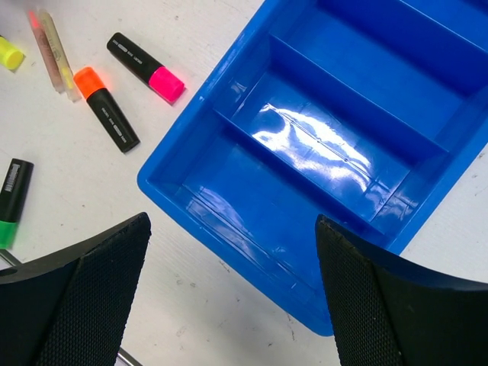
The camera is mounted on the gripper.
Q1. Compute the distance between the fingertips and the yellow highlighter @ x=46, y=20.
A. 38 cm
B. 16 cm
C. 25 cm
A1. A

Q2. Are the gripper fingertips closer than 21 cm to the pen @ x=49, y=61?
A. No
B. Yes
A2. A

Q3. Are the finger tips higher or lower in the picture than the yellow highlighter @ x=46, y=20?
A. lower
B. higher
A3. A

